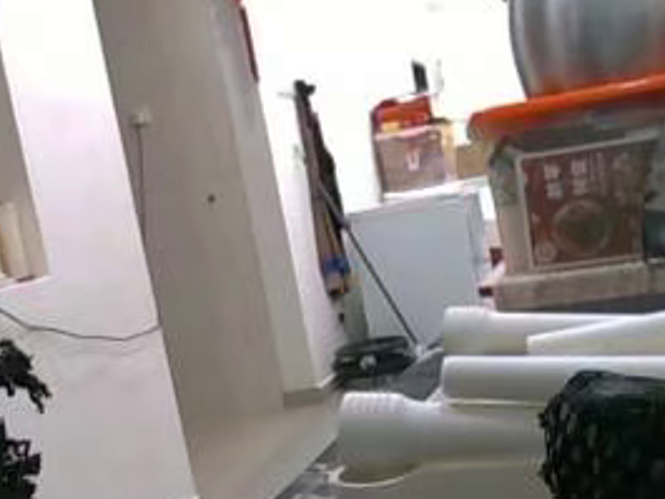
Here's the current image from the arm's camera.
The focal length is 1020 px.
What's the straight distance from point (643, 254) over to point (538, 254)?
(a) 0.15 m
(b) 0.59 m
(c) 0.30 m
a

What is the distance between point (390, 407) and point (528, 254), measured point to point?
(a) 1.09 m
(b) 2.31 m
a

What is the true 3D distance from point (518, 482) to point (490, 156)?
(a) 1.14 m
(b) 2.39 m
a

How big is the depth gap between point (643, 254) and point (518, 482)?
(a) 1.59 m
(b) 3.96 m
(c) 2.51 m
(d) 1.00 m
d

